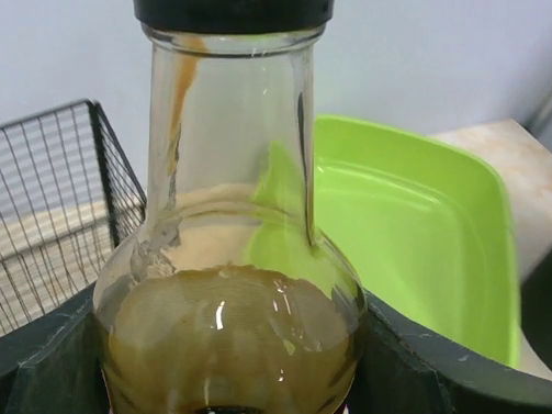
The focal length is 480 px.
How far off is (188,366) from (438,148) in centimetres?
62.1

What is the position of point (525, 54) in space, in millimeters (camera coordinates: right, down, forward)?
(368, -226, 752)

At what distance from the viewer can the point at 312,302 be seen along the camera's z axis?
9.7 centimetres

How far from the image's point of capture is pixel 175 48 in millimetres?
76

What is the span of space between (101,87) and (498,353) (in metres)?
0.484

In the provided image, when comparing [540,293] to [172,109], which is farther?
[540,293]

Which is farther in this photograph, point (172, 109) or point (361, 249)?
point (361, 249)

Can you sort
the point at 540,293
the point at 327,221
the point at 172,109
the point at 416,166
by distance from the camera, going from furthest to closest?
1. the point at 416,166
2. the point at 327,221
3. the point at 540,293
4. the point at 172,109

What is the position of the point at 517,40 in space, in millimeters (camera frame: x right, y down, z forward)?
(342, -237, 722)

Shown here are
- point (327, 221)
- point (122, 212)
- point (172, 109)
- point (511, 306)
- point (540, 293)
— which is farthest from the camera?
point (327, 221)

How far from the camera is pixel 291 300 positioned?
0.094 meters

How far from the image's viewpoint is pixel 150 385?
0.291 feet

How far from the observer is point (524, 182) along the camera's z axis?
29.90 inches

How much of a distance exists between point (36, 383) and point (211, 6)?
6.6 cm

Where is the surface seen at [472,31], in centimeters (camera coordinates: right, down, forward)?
(26.1, -23.5, 67.3)

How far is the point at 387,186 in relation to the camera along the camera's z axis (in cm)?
69.3

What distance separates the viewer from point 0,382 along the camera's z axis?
64 millimetres

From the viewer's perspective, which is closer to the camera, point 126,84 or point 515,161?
point 126,84

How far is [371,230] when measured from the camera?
637 millimetres

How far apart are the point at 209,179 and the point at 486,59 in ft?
2.444

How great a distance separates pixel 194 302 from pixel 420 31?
0.628 metres

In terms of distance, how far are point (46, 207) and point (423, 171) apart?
1.649ft

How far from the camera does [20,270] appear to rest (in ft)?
1.669
